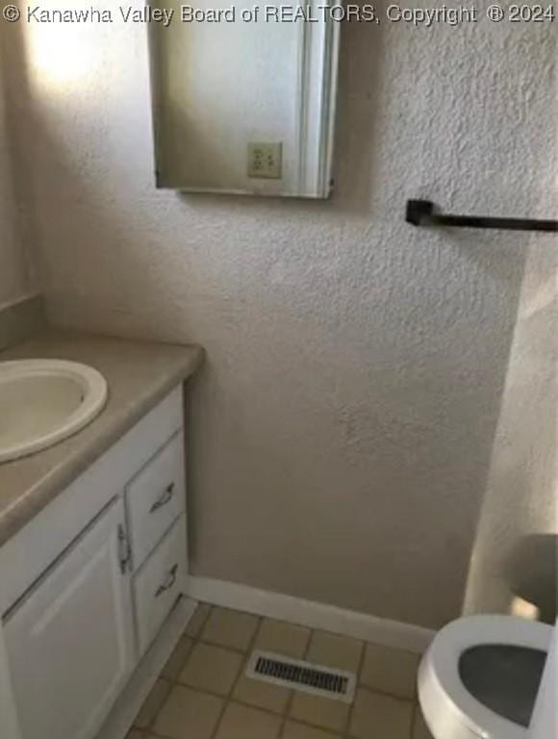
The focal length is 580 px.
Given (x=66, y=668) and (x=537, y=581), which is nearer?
(x=66, y=668)

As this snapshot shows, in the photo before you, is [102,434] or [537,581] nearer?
[102,434]

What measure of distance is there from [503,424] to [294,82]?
0.87 m

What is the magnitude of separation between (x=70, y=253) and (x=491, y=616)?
4.21 feet

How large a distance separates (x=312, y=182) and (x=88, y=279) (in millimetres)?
637

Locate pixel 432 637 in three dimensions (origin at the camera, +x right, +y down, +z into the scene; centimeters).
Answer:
(42, 74, 161)

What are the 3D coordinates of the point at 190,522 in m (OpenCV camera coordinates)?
(-0.26, 0.45, 1.70)

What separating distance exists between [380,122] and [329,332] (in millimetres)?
465

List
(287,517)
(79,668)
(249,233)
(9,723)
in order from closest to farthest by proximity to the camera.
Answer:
1. (9,723)
2. (79,668)
3. (249,233)
4. (287,517)

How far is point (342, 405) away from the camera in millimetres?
1437

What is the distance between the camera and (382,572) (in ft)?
5.19

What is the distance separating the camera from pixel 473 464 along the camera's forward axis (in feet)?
4.58

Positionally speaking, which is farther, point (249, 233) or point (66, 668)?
point (249, 233)

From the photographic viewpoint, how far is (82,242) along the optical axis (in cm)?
147

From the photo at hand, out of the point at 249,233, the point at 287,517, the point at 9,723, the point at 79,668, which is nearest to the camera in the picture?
the point at 9,723

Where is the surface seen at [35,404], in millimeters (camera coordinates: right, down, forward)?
(-556, 80, 1332)

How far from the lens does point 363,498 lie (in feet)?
4.96

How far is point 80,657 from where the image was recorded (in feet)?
3.74

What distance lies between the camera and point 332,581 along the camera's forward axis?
64.6 inches

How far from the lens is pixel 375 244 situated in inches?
50.5

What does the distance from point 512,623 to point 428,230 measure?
82cm

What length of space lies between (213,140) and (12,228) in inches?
22.2

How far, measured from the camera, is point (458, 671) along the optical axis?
108 cm
